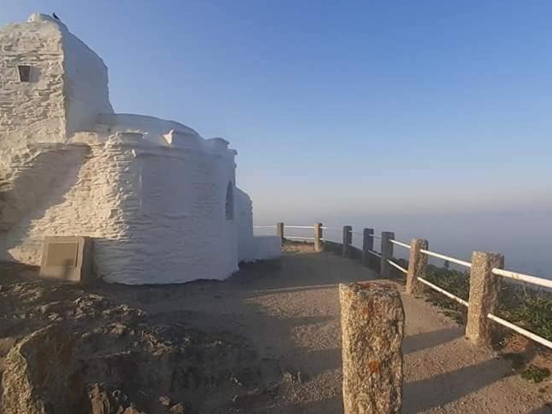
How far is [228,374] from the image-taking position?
4731 millimetres

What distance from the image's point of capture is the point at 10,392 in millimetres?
3298

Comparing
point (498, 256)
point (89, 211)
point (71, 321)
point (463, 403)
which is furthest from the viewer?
point (89, 211)

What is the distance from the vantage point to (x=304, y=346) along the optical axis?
555 centimetres

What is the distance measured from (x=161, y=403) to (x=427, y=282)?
4.89 metres

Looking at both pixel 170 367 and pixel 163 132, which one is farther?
pixel 163 132

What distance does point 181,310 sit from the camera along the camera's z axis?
730 centimetres

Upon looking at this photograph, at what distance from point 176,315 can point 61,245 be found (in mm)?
3712

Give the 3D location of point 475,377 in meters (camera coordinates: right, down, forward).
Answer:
(2.27, 1.94, 4.10)

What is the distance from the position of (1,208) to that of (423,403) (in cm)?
966

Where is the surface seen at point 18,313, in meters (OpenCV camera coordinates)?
(-4.09, 1.73, 6.71)

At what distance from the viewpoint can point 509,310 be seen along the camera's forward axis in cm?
522

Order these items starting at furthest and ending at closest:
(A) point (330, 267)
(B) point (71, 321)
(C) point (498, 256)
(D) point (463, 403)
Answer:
(A) point (330, 267)
(B) point (71, 321)
(C) point (498, 256)
(D) point (463, 403)

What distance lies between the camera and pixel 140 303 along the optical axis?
788 cm

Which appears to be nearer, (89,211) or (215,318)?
(215,318)

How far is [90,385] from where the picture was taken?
422cm

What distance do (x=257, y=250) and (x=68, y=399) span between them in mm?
9621

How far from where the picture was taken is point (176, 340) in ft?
17.9

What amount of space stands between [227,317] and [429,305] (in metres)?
3.65

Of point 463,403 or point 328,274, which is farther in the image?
point 328,274

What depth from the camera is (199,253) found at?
31.8 ft

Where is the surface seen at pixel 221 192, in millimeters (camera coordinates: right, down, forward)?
(-1423, -390, 10556)

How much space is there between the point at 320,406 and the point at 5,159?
9051 millimetres
